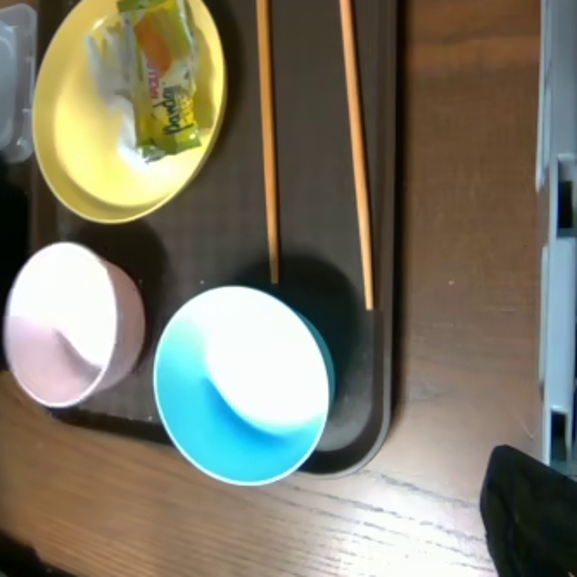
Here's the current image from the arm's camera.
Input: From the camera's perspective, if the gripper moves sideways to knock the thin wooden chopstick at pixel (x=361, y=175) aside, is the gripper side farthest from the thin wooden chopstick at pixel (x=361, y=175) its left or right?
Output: left
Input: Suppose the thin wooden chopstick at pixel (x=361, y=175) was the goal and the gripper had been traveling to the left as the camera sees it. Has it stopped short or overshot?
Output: overshot
